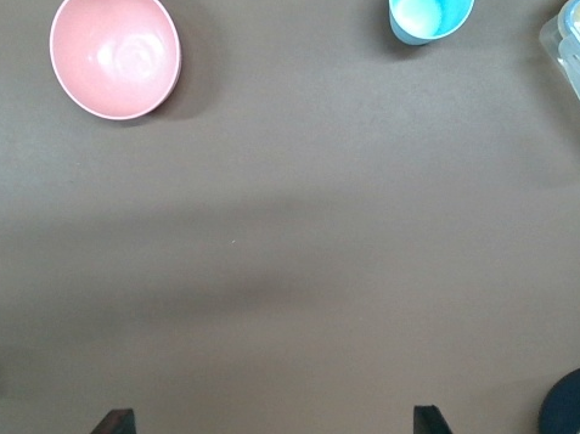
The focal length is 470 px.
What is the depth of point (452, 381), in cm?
57.4
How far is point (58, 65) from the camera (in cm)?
48.3
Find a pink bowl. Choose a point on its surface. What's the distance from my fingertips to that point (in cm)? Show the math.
Where the fingertips would meet: pixel (277, 412), depth ≈ 16.4 cm
Pink bowl: pixel (114, 45), depth ≈ 50.9 cm
Forward = object depth − fingertip depth = 50.9 − 16.4 = 34.5 cm
Right of the fingertips ≈ -20.0 cm
Down from the fingertips ≈ -27.3 cm
Total distance = √(forward² + right² + down²) = √(34.5² + (-20.0)² + (-27.3)²) = 48.3 cm
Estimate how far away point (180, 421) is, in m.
0.607
